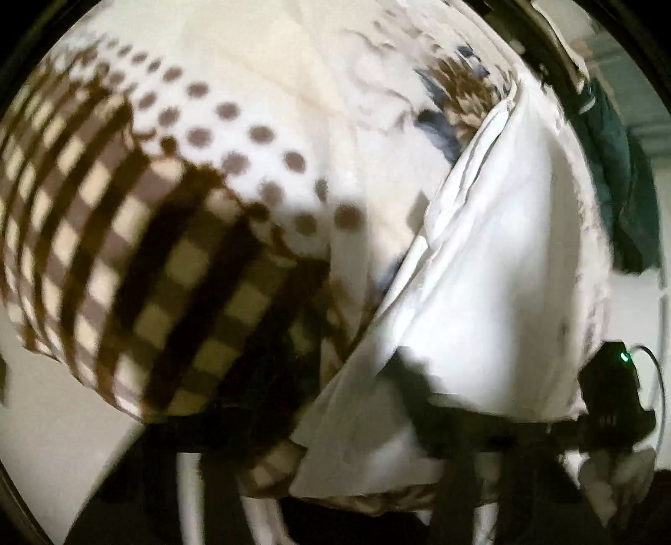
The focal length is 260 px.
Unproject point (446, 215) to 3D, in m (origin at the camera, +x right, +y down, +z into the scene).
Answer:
(0.059, -0.038, 0.126)

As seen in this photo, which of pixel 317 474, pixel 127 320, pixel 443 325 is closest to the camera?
pixel 127 320

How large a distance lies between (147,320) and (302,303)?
0.06 meters

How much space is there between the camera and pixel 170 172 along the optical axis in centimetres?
7.5

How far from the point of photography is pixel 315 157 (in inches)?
3.95

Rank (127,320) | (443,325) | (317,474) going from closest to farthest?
(127,320) → (317,474) → (443,325)

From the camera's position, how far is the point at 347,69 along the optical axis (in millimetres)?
105

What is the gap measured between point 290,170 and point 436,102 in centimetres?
12.8

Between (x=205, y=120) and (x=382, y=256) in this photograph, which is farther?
(x=382, y=256)

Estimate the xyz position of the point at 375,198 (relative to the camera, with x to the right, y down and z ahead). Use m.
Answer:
(0.018, -0.041, 0.114)

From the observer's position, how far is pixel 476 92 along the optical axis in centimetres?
16.6

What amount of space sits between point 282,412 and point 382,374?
4.5 centimetres

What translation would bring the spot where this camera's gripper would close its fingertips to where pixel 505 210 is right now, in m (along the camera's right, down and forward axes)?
(0.112, -0.085, 0.007)

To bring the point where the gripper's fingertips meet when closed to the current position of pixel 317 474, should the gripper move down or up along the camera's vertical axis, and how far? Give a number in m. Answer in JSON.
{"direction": "down", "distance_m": 0.051}

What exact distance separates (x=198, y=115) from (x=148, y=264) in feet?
0.21

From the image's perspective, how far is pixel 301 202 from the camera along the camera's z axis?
0.323 feet

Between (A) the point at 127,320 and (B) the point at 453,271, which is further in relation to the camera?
(B) the point at 453,271

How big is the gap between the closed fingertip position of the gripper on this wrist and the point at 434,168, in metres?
0.12

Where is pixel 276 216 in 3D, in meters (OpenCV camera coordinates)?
(-0.023, -0.026, 0.094)

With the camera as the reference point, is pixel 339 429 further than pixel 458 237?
No

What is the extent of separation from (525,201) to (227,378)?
0.21m

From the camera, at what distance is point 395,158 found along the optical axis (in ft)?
0.39

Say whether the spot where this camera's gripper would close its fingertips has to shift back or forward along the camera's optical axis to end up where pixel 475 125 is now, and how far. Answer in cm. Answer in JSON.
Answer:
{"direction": "forward", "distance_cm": 2.6}

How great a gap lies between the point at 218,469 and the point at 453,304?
12.2 cm

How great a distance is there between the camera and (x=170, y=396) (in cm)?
7.8

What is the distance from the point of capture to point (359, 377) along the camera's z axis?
0.10 meters

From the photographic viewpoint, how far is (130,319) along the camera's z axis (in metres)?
0.07
